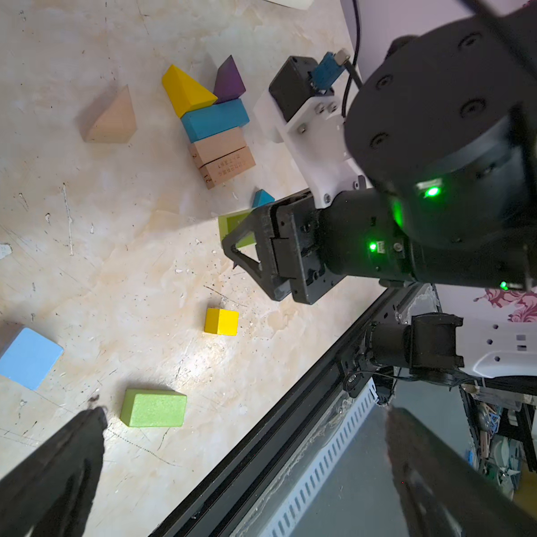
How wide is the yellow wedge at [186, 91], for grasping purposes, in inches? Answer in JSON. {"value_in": 1.4}
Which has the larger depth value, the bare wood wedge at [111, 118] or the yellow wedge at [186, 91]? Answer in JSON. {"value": "yellow wedge"}
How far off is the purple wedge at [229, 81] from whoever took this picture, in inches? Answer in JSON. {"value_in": 14.0}
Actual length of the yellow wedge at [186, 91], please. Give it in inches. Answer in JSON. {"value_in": 2.0}
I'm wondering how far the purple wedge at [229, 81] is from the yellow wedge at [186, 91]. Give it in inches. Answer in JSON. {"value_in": 2.8}
